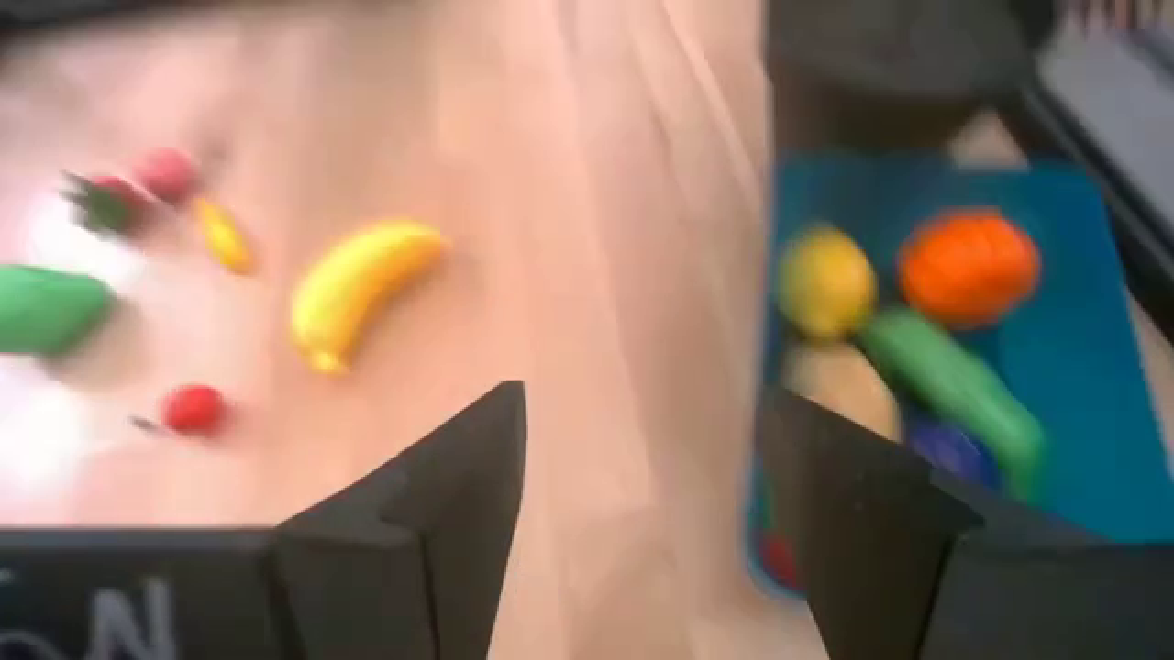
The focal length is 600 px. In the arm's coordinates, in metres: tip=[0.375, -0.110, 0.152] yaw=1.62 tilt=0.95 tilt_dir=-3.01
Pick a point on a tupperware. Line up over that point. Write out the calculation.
Tupperware: pixel (1083, 385)
Going straight down, the gripper lands at: (653, 588)
Gap right in the picture ~ 0.167 m
Gap up in the picture ~ 0.061 m
Picture right, in the arm's axes = (cos(yaw), sin(yaw)) = (cos(1.62), sin(1.62)) = (-0.049, 0.999)
Picture up, in the arm's axes = (-sin(yaw), cos(yaw)) = (-0.999, -0.049)
Move = gap right * picture right + gap up * picture up = 0.167 * (-0.049, 0.999) + 0.061 * (-0.999, -0.049) = (-0.069, 0.164) m
Target = tip + move = (0.375, -0.110) + (-0.069, 0.164) = (0.306, 0.054) m
Distance to move = sqrt((-0.069)**2 + 0.164**2) = 0.178 m
Lined up to begin with (within 0.02 m)? 0.178 >= 0.02, so no
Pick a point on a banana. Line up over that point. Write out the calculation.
Banana: pixel (364, 290)
Going straight down, the gripper lands at: (653, 588)
Gap right in the picture ~ -0.140 m
Gap up in the picture ~ 0.140 m
Picture right, in the arm's axes = (cos(yaw), sin(yaw)) = (cos(1.62), sin(1.62)) = (-0.049, 0.999)
Picture up, in the arm's axes = (-sin(yaw), cos(yaw)) = (-0.999, -0.049)
Move = gap right * picture right + gap up * picture up = -0.140 * (-0.049, 0.999) + 0.140 * (-0.999, -0.049) = (-0.133, -0.147) m
Target = tip + move = (0.375, -0.110) + (-0.133, -0.147) = (0.242, -0.257) m
Distance to move = sqrt((-0.133)**2 + (-0.147)**2) = 0.198 m
Lined up to begin with (within 0.02 m)? 0.198 >= 0.02, so no
